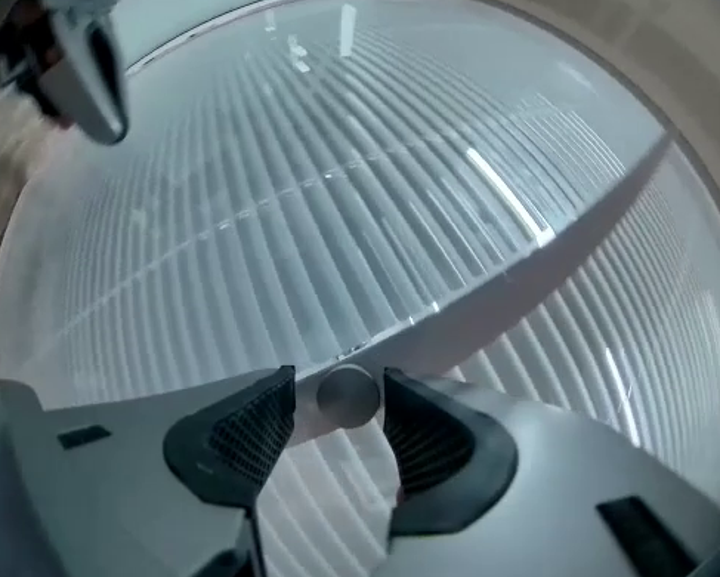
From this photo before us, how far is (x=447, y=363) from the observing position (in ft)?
0.40

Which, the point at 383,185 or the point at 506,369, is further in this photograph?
the point at 383,185

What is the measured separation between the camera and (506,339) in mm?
128

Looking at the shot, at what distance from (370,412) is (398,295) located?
0.07m

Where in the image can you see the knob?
(352, 400)

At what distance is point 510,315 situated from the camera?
12.8cm

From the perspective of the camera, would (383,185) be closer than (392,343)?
No

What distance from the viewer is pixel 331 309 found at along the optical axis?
0.15m

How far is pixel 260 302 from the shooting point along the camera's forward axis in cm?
15.3

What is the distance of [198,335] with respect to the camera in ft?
0.48

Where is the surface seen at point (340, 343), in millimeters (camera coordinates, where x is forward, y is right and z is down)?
(145, -12, 36)

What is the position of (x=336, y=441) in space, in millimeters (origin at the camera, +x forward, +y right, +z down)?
(119, -12, 89)

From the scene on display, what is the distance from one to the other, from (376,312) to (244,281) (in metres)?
0.10

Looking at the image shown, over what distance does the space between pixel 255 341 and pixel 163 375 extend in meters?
0.09

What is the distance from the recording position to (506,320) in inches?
5.01

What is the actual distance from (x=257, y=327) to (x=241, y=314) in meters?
0.02

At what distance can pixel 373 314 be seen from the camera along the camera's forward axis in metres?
0.15

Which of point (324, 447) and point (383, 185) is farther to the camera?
point (383, 185)
